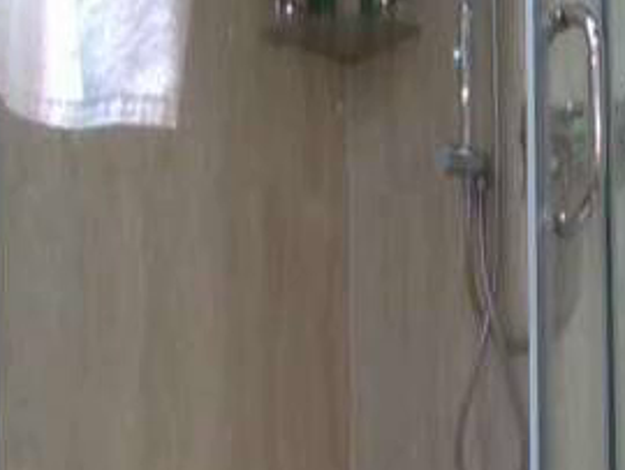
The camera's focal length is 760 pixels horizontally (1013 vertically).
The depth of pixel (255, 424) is 1.42 m.
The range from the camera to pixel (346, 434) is 1.53 m.
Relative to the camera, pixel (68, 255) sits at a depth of 1.26 m.
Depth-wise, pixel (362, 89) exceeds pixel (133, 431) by 0.29 m.
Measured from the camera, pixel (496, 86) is 1.29 m away.
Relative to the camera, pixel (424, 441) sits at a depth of 1.34 m.
